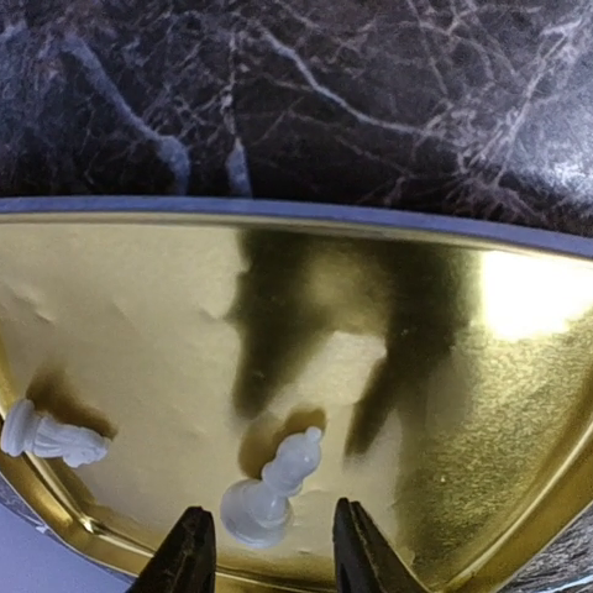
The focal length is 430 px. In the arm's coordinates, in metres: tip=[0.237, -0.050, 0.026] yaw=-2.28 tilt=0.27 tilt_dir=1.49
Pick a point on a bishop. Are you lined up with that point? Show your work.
Bishop: at (273, 488)
Spot straight below the gripper: (278, 511)
Error right in the picture ≈ -0.001 m
Error up in the picture ≈ 0.006 m
Picture right, in the arm's axes = (cos(yaw), sin(yaw)) = (cos(-2.28), sin(-2.28)) = (-0.651, -0.759)
Picture up, in the arm's axes = (-sin(yaw), cos(yaw)) = (0.759, -0.651)
Move = error right × picture right + error up × picture up = -0.001 × (-0.651, -0.759) + 0.006 × (0.759, -0.651) = (0.005, -0.003) m
Target = tip + move = (0.237, -0.050) + (0.005, -0.003) = (0.242, -0.053) m
Length of the move = √(0.005² + (-0.003)²) = 0.006 m
Lined up (within 0.02 m)? 0.006 < 0.02, so yes
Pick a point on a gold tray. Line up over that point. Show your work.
Gold tray: at (498, 409)
Spot straight below the gripper: (278, 511)
Error right in the picture ≈ 0.044 m
Error up in the picture ≈ 0.034 m
Picture right, in the arm's axes = (cos(yaw), sin(yaw)) = (cos(-2.28), sin(-2.28)) = (-0.651, -0.759)
Picture up, in the arm's axes = (-sin(yaw), cos(yaw)) = (0.759, -0.651)
Move = error right × picture right + error up × picture up = 0.044 × (-0.651, -0.759) + 0.034 × (0.759, -0.651) = (-0.003, -0.056) m
Target = tip + move = (0.237, -0.050) + (-0.003, -0.056) = (0.234, -0.106) m
Length of the move = √((-0.003)² + (-0.056)²) = 0.056 m
Already lined up (within 0.02 m)? 0.056 ≥ 0.02, so no
